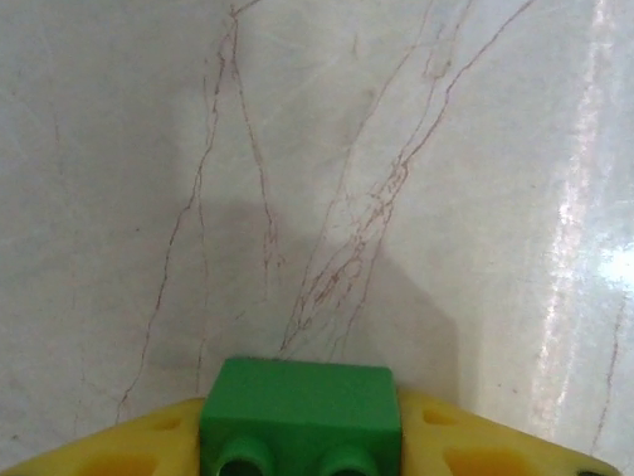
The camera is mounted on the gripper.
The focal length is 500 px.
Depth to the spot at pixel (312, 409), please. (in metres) about 0.08 metres
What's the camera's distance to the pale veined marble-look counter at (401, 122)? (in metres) about 0.08 metres
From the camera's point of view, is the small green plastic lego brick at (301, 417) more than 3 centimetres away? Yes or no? yes
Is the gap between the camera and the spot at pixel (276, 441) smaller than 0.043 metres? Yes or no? no
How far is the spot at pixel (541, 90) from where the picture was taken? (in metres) about 0.08 metres
